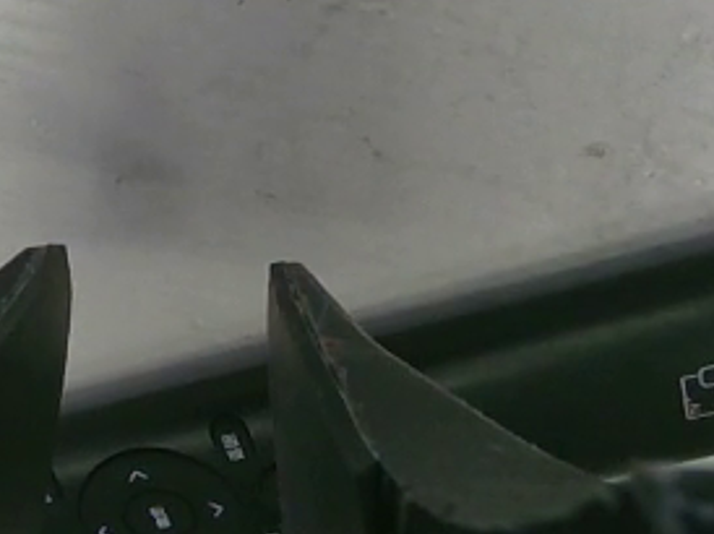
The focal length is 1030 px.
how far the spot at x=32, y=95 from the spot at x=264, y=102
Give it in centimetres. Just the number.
3.6

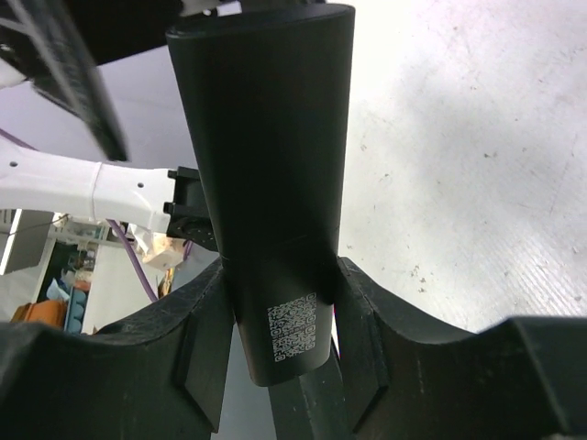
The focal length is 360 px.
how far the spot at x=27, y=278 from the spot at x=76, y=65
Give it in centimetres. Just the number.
322.9

